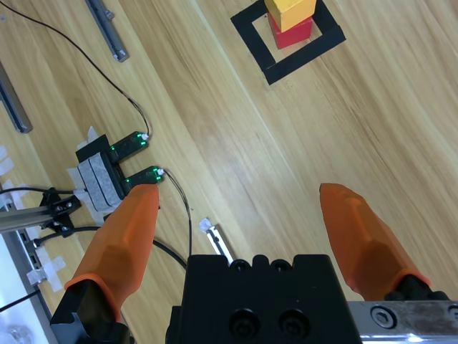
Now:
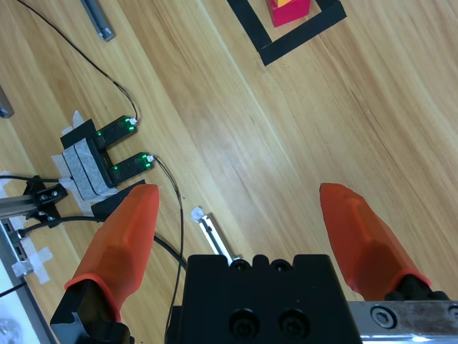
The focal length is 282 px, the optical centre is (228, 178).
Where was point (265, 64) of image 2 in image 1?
[270, 83]
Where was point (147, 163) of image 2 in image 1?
[158, 176]
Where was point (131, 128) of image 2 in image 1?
[142, 143]
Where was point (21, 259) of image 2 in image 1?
[36, 268]
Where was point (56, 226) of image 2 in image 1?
[69, 235]
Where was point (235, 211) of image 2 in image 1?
[241, 222]
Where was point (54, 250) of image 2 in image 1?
[67, 259]
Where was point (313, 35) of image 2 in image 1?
[314, 56]
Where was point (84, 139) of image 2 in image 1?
[98, 153]
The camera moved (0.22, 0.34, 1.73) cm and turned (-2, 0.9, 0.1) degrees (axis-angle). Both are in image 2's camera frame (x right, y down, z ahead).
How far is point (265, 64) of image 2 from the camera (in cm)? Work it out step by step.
Match in image 1: (270, 83)
Lens distortion: small
Without the rotation = (270, 83) rotated by (2, -0.9, -0.1) degrees = (266, 72)
Disparity in y = 72 − 64 = 8 px, too small to triangulate
Estimated depth ≈ 32.5 cm
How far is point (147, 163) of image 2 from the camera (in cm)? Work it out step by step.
Match in image 1: (158, 176)
Lens distortion: small
Without the rotation = (158, 176) rotated by (2, -0.9, -0.1) degrees = (153, 166)
Disparity in x = 153 − 147 = 6 px, too small to triangulate
Estimated depth ≈ 34.8 cm
